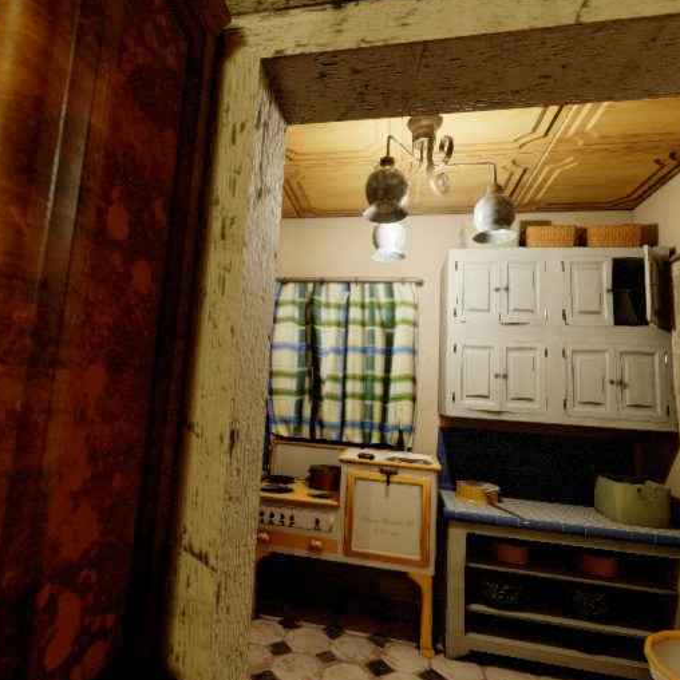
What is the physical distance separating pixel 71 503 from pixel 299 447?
2905 millimetres

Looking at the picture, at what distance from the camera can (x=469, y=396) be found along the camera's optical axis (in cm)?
283

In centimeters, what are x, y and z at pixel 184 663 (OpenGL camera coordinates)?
(-27, -56, -72)

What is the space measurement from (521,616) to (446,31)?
285 centimetres

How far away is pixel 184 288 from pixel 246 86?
443 mm

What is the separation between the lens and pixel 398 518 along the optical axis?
2627 mm

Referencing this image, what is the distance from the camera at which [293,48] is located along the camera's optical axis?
854mm

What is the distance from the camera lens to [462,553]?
2.57 metres

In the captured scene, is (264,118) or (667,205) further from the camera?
(667,205)

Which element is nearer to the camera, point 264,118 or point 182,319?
point 182,319

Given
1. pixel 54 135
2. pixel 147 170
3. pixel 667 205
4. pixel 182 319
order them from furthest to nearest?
pixel 667 205
pixel 182 319
pixel 147 170
pixel 54 135

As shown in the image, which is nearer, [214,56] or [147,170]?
[147,170]

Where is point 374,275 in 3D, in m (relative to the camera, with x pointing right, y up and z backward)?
(0.26, 0.53, -3.50)

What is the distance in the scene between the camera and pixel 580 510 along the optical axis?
2881 millimetres

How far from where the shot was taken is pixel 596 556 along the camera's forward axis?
8.53 feet

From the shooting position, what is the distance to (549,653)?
8.06ft

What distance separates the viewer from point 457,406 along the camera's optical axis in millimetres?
2823

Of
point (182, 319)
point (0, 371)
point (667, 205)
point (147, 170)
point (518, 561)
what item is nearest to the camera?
point (0, 371)

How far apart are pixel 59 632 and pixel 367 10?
113 cm

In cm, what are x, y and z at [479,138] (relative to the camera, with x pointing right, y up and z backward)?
(77, 114, -248)

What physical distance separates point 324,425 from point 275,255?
7.89 ft

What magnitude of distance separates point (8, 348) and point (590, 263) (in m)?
3.13

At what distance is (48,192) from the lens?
454 millimetres
